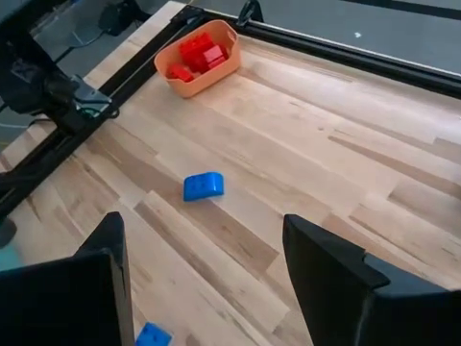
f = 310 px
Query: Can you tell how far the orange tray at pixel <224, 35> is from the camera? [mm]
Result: 603 mm.
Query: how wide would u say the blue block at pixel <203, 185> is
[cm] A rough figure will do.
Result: 4 cm.
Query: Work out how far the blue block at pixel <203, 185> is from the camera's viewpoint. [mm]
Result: 462 mm.
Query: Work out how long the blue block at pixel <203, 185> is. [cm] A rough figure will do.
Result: 6 cm.
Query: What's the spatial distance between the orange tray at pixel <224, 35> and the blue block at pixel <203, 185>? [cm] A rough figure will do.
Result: 32 cm.
